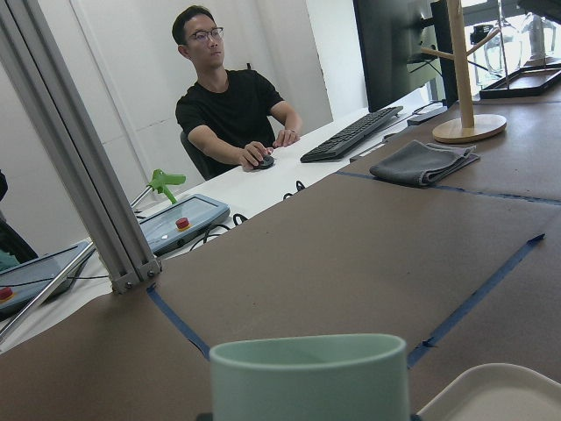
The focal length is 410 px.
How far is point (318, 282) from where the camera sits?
0.46 m

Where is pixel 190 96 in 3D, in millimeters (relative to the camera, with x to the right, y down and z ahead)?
(-368, -474, 1666)

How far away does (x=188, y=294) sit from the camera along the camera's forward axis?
522 millimetres

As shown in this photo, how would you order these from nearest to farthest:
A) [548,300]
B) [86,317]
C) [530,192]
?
1. [548,300]
2. [530,192]
3. [86,317]

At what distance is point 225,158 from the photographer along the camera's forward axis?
151.1 centimetres

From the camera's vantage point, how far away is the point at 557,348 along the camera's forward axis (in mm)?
292

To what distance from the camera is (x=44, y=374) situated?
1.481 ft

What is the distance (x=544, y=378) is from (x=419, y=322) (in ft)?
0.35

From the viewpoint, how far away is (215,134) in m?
1.59

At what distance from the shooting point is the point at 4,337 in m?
0.74

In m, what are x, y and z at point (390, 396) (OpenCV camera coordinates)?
(0.032, 0.053, 0.118)

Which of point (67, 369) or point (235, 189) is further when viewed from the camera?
point (235, 189)

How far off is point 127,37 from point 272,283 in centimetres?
228.4

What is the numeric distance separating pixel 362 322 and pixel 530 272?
0.527ft

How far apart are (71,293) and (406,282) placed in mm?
755

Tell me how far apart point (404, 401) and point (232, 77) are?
1722 mm

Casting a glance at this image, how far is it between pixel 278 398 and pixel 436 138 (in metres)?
0.75

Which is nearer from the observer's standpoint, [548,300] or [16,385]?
[548,300]

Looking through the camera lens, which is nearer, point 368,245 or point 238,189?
point 368,245

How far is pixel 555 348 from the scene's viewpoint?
0.29 meters

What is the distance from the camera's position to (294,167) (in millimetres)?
1236

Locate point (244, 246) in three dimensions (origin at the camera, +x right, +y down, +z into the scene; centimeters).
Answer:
(-5.5, 4.9, 60.5)

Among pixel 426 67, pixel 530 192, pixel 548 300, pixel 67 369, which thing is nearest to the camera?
pixel 548 300
